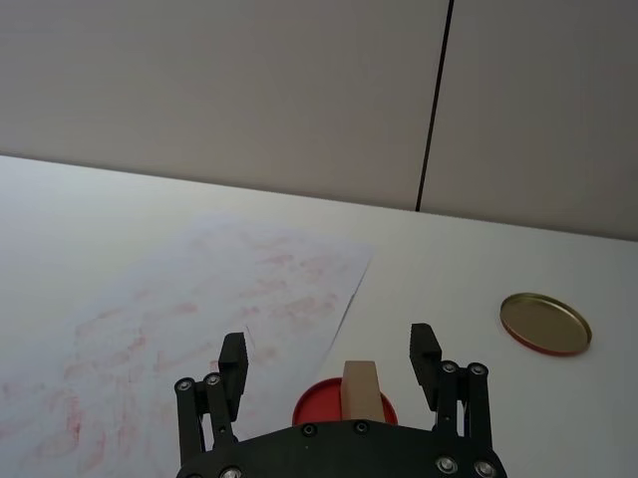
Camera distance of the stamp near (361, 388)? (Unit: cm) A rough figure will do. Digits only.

22

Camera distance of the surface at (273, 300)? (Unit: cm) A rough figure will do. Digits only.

34

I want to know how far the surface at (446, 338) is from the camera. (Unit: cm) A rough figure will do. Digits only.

31

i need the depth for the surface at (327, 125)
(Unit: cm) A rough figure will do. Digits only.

45

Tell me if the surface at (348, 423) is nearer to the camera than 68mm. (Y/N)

N

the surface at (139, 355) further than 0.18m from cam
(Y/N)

Y

